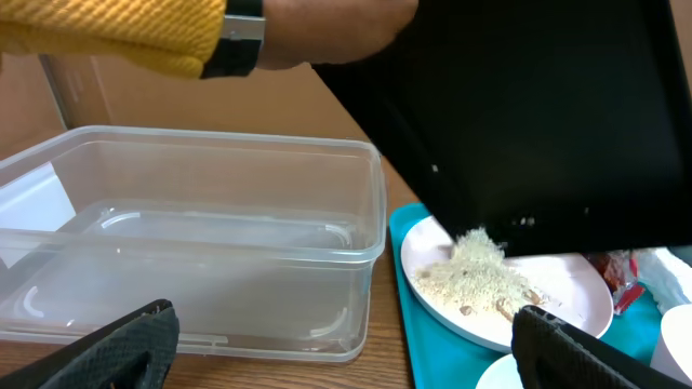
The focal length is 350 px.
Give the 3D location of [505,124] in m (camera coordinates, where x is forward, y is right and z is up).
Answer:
(0.222, 0.101, 0.045)

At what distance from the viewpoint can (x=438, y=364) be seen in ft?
0.866

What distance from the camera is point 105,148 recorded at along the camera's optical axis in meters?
0.374

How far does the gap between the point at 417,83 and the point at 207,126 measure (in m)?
0.487

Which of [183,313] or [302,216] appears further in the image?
[302,216]

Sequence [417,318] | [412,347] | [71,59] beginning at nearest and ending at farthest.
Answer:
[412,347] < [417,318] < [71,59]

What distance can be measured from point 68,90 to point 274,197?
1.496 feet

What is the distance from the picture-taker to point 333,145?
1.164 feet

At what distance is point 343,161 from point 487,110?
174 millimetres

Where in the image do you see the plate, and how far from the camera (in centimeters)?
(573, 308), 31.0 centimeters

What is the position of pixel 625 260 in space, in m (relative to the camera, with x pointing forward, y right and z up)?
(0.314, 0.251, -0.059)

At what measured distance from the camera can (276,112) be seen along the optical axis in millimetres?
584

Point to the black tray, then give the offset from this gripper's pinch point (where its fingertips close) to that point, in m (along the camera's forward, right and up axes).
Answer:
(541, 120), offset (0.122, 0.122, 0.081)

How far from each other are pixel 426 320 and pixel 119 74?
590mm

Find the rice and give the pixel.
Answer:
(476, 275)

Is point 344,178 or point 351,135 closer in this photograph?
point 344,178

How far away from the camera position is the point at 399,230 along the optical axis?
0.403m

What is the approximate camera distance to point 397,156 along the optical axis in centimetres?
24.3

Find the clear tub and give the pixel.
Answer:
(196,249)

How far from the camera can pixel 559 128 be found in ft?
0.721

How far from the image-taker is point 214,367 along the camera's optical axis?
0.836 ft
